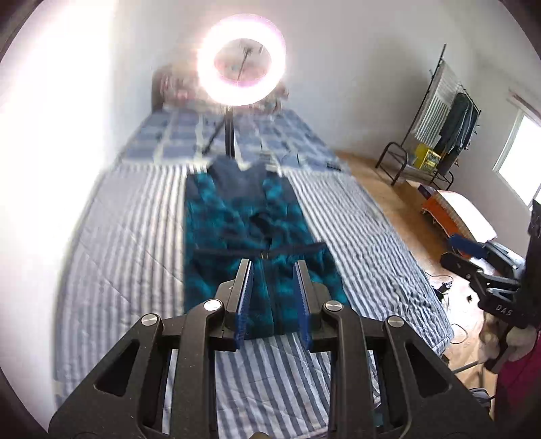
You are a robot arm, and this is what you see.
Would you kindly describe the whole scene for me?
A dark teal garment is laid out on a bed with striped, patterned bedding in a white-walled room. A glowing ring light stands beyond it, and a rack with hanging clothes is near the wall on the right. Two dark gripper fingers reach in from the bottom, and another black device is at the right edge beside a person's hand.
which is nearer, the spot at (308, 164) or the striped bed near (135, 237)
striped bed near (135, 237)
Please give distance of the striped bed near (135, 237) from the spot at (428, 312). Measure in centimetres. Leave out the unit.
80.6
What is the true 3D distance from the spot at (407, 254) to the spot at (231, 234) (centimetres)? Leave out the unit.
59.2
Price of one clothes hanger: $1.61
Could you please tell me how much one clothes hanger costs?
$1.61
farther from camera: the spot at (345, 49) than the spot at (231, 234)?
Yes
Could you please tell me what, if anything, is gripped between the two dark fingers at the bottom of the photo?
Nothing; they are apart
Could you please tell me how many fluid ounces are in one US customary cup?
8 fluid ounces
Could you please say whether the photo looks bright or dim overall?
Bright overall
